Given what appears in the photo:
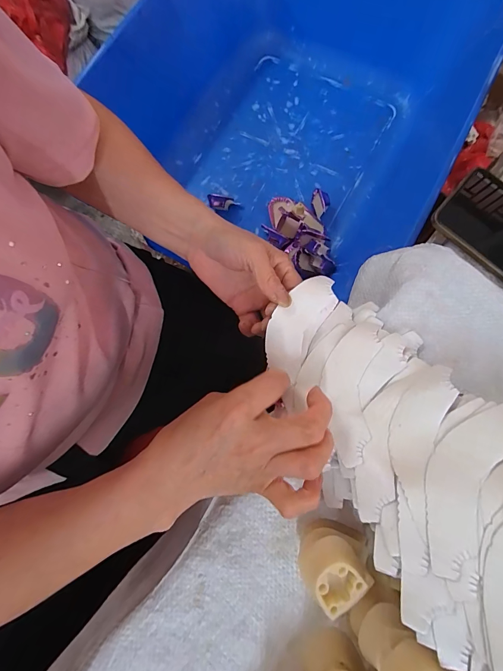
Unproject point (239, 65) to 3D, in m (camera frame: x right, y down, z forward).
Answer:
(-0.020, -0.536, 0.620)

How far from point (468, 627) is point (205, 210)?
1.117 feet

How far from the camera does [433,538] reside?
0.682ft

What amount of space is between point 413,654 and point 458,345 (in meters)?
0.211

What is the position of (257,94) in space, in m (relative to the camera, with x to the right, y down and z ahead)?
(0.014, -0.481, 0.626)

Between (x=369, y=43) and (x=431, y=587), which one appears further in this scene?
(x=369, y=43)

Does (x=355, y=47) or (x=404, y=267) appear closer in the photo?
(x=404, y=267)

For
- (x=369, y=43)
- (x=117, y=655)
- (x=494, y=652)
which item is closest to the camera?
(x=494, y=652)

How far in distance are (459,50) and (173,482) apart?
73.0cm

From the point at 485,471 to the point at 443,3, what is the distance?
673 mm

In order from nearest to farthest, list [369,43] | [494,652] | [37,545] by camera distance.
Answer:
[494,652], [37,545], [369,43]

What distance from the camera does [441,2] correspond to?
1.522 feet

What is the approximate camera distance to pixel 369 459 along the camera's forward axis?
244mm

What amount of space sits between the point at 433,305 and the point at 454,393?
0.285 ft

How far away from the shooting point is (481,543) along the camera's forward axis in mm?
200

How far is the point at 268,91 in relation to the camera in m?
0.623

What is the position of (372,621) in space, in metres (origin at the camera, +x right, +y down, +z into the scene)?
(0.081, 0.184, 0.227)

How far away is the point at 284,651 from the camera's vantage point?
0.864ft

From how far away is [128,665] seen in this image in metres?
0.268

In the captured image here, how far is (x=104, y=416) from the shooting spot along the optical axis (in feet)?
1.226

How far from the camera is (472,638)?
19.2 centimetres

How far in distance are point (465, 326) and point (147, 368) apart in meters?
0.327

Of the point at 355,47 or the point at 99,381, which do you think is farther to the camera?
the point at 355,47
